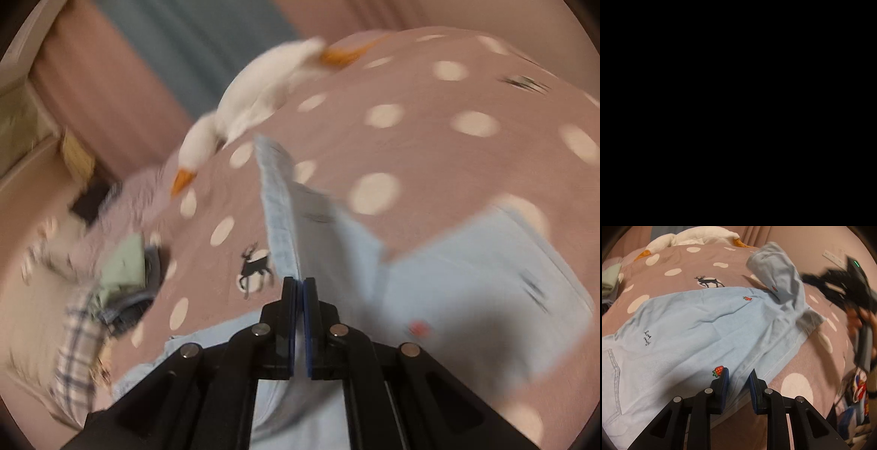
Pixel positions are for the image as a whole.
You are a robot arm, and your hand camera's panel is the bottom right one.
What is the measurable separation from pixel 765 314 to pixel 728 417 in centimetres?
17.2

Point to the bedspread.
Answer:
(674, 260)

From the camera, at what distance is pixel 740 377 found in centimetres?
11.2

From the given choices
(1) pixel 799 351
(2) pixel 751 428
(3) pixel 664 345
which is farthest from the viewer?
(1) pixel 799 351

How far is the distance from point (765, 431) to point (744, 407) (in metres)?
0.039

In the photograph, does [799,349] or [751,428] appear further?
[799,349]

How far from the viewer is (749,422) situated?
9.0cm

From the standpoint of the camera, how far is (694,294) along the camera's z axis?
16.5 centimetres

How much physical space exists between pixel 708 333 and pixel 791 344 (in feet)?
0.435

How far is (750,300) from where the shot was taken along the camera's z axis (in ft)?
0.641

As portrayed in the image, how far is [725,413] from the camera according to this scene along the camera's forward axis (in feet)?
0.304

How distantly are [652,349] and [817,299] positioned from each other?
701 millimetres

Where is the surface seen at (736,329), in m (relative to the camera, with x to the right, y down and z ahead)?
(-0.004, -0.021, 0.153)

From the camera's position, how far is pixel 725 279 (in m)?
0.272

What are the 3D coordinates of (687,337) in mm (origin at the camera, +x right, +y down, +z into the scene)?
(-66, -7, 123)

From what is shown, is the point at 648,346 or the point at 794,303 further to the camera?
the point at 794,303

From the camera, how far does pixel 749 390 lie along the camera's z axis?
10.9 cm

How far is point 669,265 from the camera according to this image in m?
0.261

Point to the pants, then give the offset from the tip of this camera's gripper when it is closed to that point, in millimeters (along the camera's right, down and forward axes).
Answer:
(698,332), offset (-53, -48, 1)

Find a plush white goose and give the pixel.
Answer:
(698,238)
